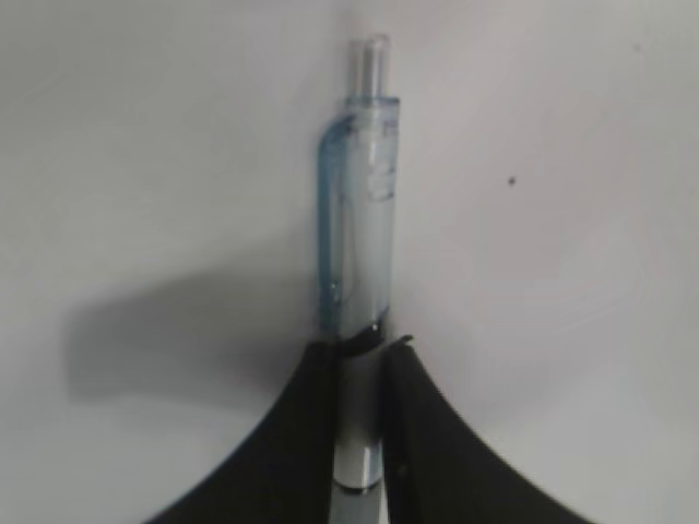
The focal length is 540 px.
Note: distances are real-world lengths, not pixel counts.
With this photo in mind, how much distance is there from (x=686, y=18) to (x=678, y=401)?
0.089m

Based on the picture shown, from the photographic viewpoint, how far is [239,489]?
68 mm

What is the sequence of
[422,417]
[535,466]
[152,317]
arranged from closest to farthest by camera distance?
[422,417], [152,317], [535,466]

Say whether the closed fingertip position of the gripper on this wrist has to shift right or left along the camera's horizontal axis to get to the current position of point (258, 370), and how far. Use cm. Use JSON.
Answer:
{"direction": "left", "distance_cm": 2.2}

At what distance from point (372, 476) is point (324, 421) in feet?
0.100

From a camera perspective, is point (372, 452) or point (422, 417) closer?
point (422, 417)

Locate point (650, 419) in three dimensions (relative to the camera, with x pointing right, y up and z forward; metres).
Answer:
(0.074, -0.043, 0.134)

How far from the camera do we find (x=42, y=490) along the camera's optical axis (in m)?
0.115

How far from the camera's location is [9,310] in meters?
0.103

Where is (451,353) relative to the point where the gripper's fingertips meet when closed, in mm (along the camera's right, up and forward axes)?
(20, 7, 0)

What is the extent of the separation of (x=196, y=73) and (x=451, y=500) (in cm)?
7.9

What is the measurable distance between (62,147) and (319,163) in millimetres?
46

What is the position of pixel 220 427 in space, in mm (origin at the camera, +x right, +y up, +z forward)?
(-28, -40, 117)

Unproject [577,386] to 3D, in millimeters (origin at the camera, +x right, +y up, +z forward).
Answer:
(54, -34, 128)

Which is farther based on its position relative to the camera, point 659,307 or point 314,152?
point 659,307

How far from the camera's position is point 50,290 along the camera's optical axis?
103 millimetres

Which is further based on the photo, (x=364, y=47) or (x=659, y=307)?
(x=659, y=307)

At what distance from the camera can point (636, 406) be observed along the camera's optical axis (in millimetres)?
132

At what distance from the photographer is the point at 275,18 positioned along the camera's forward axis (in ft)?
0.314

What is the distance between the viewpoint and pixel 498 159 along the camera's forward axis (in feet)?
0.359

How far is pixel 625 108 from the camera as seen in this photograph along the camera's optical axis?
11.1 cm

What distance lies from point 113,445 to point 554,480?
104 mm

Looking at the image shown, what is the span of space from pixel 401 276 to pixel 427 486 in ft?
0.165

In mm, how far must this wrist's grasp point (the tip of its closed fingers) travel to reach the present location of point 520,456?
45

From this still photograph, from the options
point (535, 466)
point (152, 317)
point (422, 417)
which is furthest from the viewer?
point (535, 466)

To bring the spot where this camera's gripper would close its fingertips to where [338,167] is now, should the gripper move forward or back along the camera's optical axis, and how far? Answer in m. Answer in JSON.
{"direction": "back", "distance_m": 0.019}

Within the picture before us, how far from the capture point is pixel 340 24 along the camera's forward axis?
9.8 centimetres
